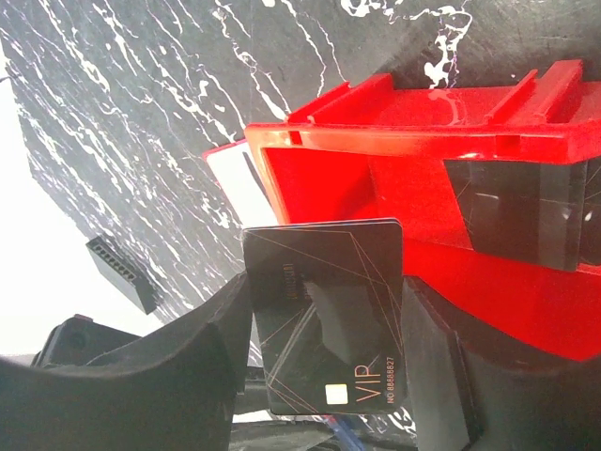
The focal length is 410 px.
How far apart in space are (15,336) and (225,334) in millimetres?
952

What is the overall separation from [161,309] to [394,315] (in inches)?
31.12

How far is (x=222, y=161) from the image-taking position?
14.33 inches

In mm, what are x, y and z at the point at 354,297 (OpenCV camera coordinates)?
(20, 26, 146)

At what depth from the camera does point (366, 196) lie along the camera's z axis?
26.2cm

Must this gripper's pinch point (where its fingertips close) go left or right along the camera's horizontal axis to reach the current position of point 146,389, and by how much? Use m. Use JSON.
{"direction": "left", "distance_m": 0.028}

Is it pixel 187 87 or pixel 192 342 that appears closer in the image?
pixel 192 342

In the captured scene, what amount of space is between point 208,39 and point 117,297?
79.7 cm

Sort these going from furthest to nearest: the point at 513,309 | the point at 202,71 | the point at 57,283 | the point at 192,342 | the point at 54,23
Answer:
the point at 57,283
the point at 54,23
the point at 202,71
the point at 513,309
the point at 192,342

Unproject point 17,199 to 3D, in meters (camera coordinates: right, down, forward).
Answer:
(-0.617, -0.056, 0.942)

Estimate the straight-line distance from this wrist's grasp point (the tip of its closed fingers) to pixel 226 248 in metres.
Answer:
0.340

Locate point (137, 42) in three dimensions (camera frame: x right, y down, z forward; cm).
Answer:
(-13.8, -15.6, 36.1)

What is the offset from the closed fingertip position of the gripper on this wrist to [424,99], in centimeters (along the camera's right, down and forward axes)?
(5.6, -8.1, 4.6)

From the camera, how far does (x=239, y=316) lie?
0.388ft

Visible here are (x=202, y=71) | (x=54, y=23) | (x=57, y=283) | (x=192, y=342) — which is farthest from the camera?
(x=57, y=283)

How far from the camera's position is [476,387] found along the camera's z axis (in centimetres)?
6.7

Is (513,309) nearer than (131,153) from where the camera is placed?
Yes

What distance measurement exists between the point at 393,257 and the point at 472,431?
0.074 meters

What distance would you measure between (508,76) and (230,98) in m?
0.207

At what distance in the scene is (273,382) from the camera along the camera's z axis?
0.165 meters

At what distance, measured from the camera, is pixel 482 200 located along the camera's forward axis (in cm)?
21.7

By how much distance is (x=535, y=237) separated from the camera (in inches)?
8.13

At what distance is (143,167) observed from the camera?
0.502 meters

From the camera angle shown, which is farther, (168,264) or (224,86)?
(168,264)

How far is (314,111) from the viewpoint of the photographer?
197mm

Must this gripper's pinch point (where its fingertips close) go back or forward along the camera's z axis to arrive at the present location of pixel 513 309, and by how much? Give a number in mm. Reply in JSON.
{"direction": "forward", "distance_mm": 53}

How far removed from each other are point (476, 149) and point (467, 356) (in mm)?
76
